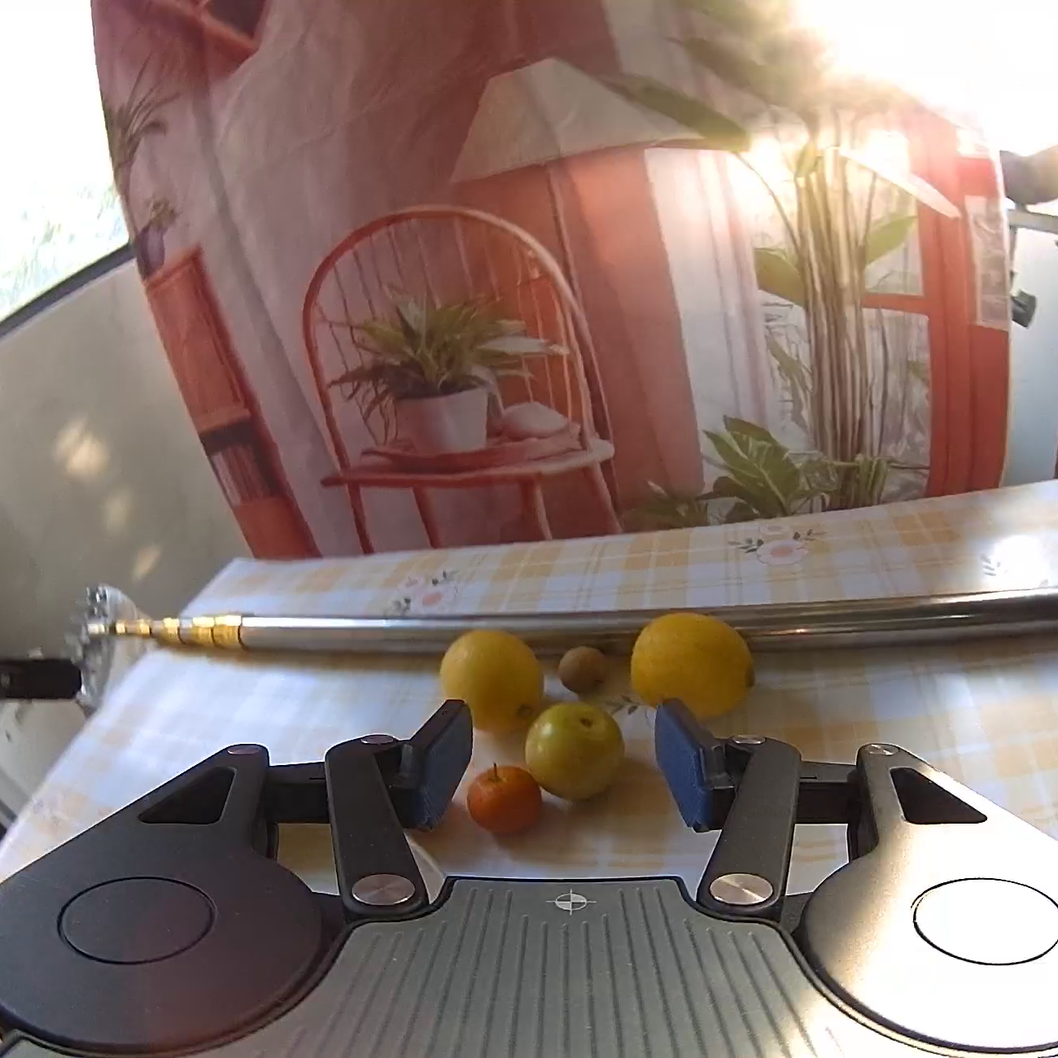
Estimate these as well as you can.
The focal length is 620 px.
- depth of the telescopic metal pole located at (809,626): 32.2 centimetres.
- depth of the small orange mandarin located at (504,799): 27.1 centimetres.
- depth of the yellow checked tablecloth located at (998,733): 24.4 centimetres.
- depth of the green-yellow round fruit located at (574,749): 27.2 centimetres.
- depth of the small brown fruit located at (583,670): 34.7 centimetres.
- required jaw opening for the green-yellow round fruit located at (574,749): 4.7 centimetres.
